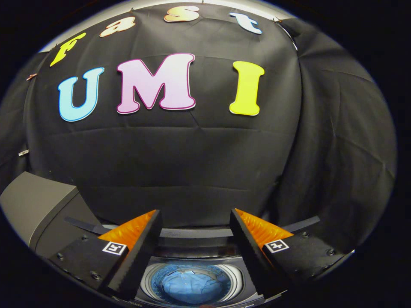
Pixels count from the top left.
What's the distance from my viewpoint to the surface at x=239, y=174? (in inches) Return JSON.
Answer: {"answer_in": 27.1}
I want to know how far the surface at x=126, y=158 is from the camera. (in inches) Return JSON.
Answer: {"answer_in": 23.3}
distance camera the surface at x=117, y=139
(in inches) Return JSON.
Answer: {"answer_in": 21.8}
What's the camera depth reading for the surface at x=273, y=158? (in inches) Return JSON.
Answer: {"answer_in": 26.6}
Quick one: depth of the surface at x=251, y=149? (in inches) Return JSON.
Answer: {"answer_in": 25.3}
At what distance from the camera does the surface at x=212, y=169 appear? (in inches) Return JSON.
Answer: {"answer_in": 25.9}
